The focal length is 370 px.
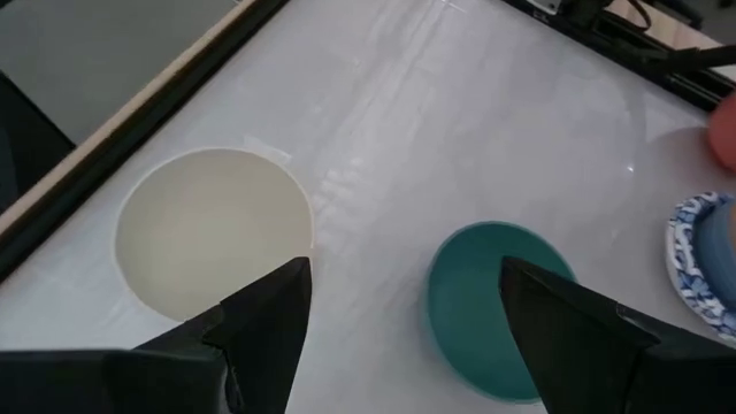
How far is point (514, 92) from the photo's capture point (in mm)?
517

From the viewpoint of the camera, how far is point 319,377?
31.9 centimetres

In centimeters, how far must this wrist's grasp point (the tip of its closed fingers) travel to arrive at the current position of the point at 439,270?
25.2

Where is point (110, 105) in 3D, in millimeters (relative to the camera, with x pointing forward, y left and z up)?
(1057, 747, 298)

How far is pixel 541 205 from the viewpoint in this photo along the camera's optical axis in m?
0.448

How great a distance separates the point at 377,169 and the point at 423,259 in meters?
0.111

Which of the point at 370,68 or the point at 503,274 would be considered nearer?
the point at 503,274

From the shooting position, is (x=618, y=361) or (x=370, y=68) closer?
(x=618, y=361)

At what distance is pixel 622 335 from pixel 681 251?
0.472m

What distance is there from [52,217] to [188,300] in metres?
0.136

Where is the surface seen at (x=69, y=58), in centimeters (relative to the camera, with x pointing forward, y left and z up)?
(108.8, 89.2, 44.7)

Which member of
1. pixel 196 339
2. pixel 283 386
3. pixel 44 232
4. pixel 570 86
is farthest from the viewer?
pixel 570 86

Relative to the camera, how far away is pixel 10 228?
0.965 ft

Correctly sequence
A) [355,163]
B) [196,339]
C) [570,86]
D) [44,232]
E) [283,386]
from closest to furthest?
[196,339] → [283,386] → [44,232] → [355,163] → [570,86]

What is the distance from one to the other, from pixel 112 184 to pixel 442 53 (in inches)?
16.80

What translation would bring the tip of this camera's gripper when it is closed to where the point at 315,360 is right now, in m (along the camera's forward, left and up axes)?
(0.215, 0.059, -0.113)

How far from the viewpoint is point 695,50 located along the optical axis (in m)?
0.559

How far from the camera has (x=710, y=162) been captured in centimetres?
54.8

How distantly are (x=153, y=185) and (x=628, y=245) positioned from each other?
518mm

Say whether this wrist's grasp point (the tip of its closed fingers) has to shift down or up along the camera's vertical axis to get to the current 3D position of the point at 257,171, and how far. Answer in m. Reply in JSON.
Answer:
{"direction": "up", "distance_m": 0.051}

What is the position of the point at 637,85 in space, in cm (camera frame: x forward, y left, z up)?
(58.8, -42.6, 19.7)

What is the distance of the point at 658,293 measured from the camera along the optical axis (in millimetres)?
431

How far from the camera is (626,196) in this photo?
0.488m

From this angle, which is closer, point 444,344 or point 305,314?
point 305,314

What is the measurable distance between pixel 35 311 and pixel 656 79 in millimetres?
829

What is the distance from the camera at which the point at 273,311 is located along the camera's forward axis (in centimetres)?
7.5

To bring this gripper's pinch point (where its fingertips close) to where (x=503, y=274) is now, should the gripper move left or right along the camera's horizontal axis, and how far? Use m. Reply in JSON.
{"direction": "right", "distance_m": 0.028}
